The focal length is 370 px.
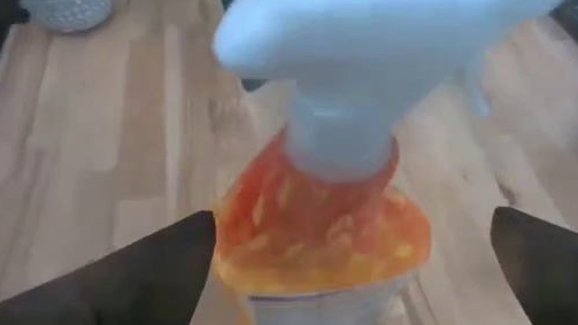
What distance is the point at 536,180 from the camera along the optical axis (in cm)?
35.3

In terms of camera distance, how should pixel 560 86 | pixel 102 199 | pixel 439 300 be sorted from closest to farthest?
pixel 439 300
pixel 102 199
pixel 560 86

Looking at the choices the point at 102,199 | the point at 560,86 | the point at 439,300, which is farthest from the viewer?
the point at 560,86

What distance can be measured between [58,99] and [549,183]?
0.52 metres

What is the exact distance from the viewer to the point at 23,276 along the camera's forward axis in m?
0.30

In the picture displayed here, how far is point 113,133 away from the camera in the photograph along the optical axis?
1.263 feet

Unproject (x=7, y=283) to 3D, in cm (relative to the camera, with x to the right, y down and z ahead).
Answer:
(-21.6, 9.3, 30.2)

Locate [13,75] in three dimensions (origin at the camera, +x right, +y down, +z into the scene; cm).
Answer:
(-30.4, -9.7, 43.2)

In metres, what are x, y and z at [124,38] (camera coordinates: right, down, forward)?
(-0.201, -0.153, 0.471)

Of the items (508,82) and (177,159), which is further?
(508,82)

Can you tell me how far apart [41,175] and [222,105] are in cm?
17.9

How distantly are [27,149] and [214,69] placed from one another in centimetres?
20.2

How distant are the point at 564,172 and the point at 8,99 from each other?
0.58m

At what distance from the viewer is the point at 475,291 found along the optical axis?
0.29 metres

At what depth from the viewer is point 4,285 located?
30.1 cm

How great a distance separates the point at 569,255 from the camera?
0.07 m

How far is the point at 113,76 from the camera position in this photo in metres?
0.43

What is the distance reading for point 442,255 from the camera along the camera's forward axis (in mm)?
311

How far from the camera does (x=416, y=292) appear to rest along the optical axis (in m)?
0.29

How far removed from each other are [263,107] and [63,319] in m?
0.36

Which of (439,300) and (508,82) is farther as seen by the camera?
(508,82)

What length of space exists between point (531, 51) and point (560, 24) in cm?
9.3

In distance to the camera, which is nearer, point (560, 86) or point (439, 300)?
point (439, 300)
